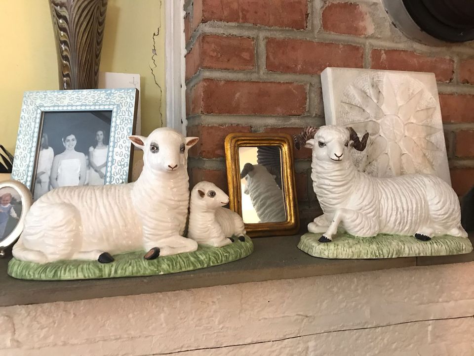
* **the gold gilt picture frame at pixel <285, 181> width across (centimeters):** 12
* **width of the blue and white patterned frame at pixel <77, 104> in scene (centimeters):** 20
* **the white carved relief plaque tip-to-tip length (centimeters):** 32
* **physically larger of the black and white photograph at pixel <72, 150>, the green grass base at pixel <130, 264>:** green grass base
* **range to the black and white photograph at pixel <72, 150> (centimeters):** 87
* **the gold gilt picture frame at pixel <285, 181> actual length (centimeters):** 19
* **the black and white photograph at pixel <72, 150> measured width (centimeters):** 14
